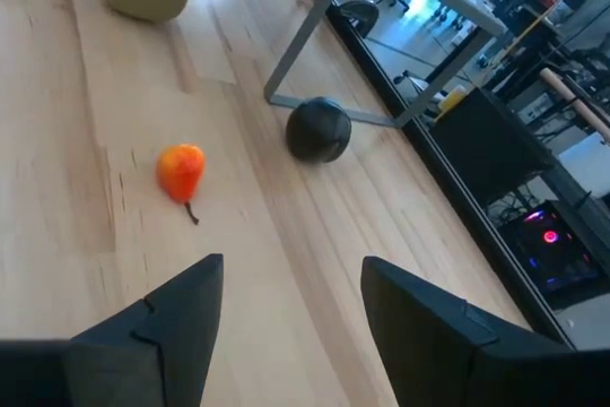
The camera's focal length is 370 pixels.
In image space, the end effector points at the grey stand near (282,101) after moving up.
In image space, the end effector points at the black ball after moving up.
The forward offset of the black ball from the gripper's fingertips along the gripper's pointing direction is 0.214 m.
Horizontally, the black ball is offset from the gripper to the right.
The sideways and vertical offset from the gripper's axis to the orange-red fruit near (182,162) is 0.061 m to the left and 0.003 m up.
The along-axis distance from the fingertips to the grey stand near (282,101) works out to 0.282 m.
